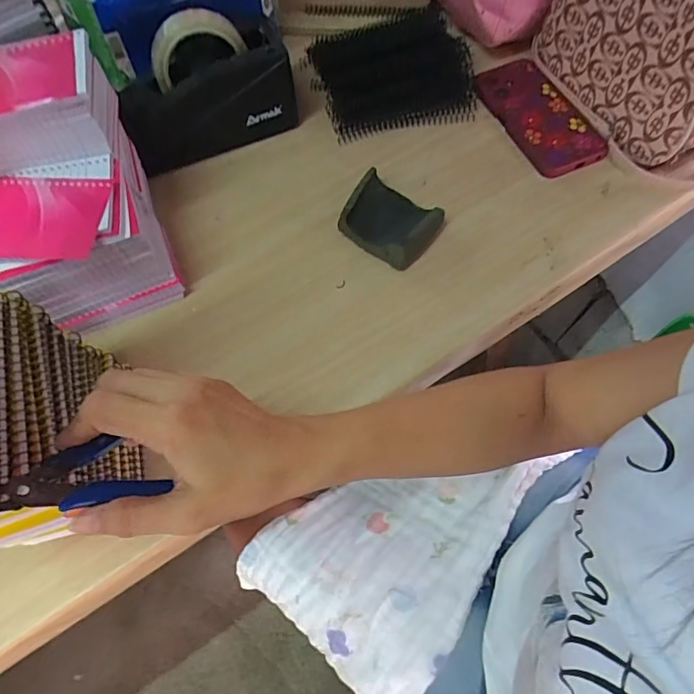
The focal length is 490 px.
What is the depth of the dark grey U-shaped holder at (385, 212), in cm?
49.2
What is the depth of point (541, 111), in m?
0.55
